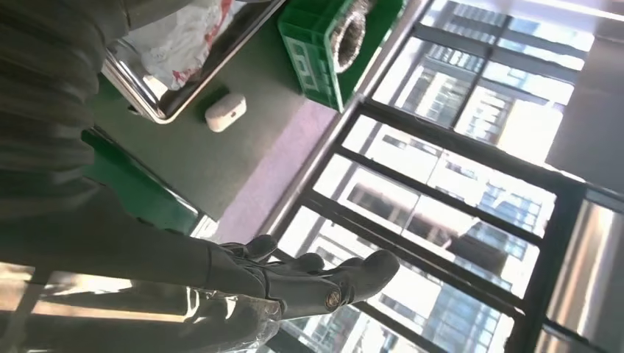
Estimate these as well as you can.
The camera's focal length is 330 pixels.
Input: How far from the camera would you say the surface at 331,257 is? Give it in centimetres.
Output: 239.6
